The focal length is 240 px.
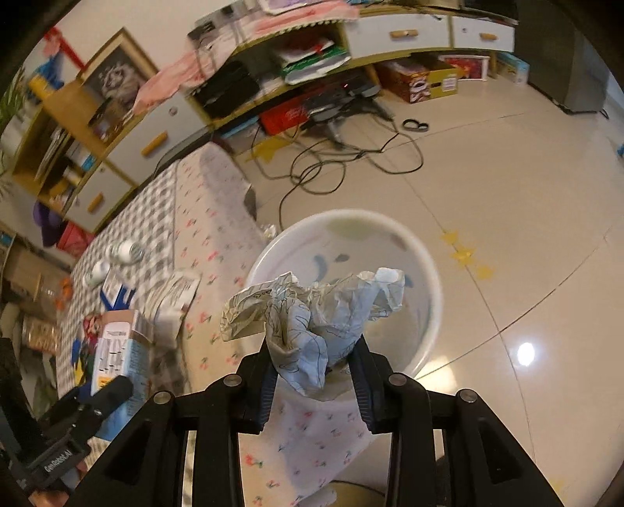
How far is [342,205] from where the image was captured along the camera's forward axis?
0.610 meters

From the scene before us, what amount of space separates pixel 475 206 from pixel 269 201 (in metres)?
0.585

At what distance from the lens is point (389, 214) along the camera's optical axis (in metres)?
0.560

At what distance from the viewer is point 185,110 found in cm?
55.4

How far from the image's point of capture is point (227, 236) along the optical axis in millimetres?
306

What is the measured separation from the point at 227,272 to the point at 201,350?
9.4 centimetres

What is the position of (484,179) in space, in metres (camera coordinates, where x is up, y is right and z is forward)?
(0.266, 0.478, 0.509)

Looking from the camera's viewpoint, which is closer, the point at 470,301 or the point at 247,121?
the point at 470,301

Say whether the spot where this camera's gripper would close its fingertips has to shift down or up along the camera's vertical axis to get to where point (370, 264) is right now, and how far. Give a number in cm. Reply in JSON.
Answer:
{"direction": "up", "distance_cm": 4.8}

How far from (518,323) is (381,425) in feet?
1.737

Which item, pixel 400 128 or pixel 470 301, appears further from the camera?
pixel 400 128

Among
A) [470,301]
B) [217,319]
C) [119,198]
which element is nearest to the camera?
[217,319]

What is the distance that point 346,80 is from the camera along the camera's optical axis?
65.4 cm

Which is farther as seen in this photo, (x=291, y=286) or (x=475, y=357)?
(x=475, y=357)

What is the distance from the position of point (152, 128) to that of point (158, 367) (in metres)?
0.759

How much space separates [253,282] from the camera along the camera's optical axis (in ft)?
0.785

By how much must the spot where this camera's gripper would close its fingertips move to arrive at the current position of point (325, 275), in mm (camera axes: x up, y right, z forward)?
(35, 15, 196)

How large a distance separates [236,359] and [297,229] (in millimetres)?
141

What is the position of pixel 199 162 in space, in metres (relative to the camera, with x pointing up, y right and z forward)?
(0.203, -0.206, 0.367)

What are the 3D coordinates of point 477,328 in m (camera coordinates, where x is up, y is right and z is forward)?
(-0.113, 0.340, 0.406)

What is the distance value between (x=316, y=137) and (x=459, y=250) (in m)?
0.601

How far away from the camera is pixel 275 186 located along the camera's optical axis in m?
0.712

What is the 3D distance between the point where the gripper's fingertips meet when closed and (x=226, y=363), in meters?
0.122

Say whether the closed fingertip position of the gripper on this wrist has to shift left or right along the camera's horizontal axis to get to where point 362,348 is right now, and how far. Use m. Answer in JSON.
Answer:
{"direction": "right", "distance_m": 0.020}

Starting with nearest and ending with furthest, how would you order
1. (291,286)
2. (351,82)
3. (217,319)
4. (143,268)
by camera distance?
(291,286) → (217,319) → (143,268) → (351,82)

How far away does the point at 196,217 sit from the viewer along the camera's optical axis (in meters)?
0.303

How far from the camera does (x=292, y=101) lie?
2.331 feet
